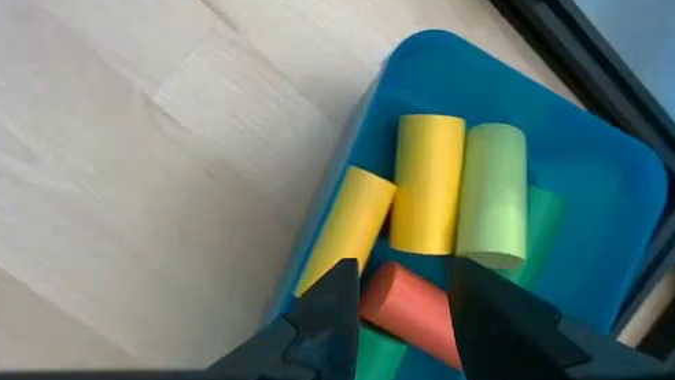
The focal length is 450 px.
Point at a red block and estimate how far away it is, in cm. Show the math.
Location: (413, 310)
Opposite edges: (405, 342), (435, 287)
Apparent size = √((435 - 405)² + (342 - 287)²) = 63 px
Actual size ≈ 2.8 cm
Distance from the camera = focal length · actual size / apparent size = 450 · 2.8 / 63 = 20.0 cm
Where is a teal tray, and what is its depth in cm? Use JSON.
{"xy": [604, 222], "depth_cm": 19.5}
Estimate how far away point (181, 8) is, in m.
0.193
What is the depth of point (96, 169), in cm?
19.0
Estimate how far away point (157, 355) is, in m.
0.202
